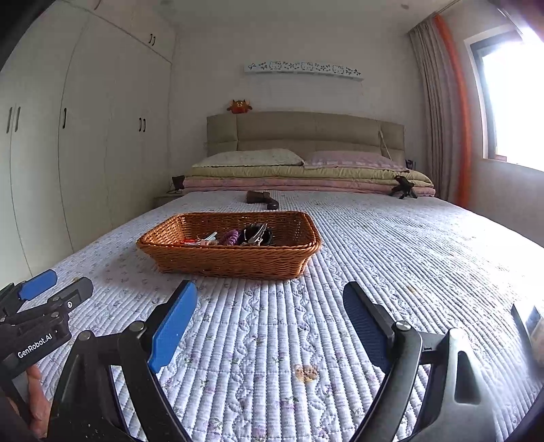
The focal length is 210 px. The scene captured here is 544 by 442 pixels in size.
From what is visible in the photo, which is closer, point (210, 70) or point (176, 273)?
point (176, 273)

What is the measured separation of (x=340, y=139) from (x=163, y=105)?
1769 mm

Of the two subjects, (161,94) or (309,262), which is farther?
(161,94)

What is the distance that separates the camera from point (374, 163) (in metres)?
1.232

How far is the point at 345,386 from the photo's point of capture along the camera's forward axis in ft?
0.433

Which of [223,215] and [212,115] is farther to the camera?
[212,115]

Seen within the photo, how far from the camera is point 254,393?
13.3 centimetres

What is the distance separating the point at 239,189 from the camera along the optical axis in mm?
1211

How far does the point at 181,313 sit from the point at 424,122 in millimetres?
2622

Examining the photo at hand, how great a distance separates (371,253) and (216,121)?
1.781 m

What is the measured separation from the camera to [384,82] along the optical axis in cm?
155.7

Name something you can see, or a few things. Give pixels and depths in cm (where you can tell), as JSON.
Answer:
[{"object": "purple coil hair tie", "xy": [230, 237]}, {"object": "brown wicker basket", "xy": [231, 256], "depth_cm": 27.2}]

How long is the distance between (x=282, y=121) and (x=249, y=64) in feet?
2.353

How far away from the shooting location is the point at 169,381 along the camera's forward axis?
0.134 meters

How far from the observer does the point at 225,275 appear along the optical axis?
30.9 cm

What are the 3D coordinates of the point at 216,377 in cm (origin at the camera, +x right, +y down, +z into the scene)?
(-4.9, 13.6, 14.7)

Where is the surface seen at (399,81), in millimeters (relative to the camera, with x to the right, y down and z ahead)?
(1383, -1566, 1528)

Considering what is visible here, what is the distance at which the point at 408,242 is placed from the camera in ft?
1.410
